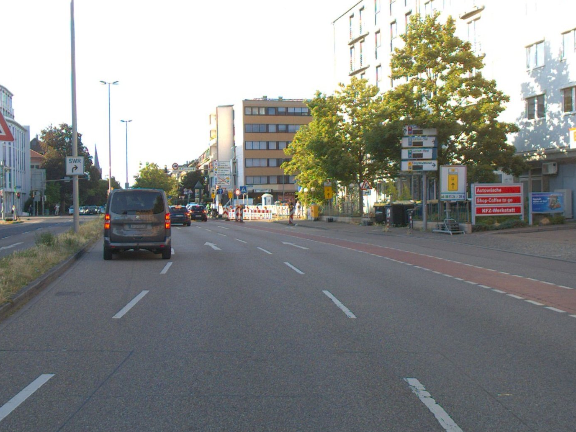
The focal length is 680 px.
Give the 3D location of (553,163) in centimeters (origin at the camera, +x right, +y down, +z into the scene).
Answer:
(1390, -261, 3603)

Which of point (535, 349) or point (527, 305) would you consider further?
point (527, 305)

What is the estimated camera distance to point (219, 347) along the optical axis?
727 cm

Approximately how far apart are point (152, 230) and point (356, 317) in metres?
9.78

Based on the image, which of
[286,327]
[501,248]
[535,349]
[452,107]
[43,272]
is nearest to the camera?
[535,349]

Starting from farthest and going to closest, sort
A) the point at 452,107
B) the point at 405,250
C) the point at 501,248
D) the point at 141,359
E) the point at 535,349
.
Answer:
1. the point at 452,107
2. the point at 501,248
3. the point at 405,250
4. the point at 535,349
5. the point at 141,359

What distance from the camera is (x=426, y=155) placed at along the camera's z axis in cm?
3467

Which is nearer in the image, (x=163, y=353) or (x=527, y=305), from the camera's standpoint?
(x=163, y=353)

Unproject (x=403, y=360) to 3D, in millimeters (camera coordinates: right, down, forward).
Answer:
(1135, 1357, 6751)

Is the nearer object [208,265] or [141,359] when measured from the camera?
[141,359]

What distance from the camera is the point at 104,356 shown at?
673 cm

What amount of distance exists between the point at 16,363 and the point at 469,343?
474 centimetres

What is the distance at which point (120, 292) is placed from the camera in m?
11.5

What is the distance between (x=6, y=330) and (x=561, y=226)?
91.5 ft

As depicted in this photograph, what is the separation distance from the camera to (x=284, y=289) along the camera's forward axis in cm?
1207

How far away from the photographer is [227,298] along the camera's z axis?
1094 cm

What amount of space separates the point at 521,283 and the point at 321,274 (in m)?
4.04

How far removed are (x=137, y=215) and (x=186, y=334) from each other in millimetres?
10158

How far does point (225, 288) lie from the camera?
40.0ft

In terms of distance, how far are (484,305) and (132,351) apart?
5.69 meters

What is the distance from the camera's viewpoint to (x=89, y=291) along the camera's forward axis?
11.6m

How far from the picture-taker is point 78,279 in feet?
43.9

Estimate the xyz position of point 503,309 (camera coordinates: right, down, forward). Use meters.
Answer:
(3.14, 1.29, 10.02)
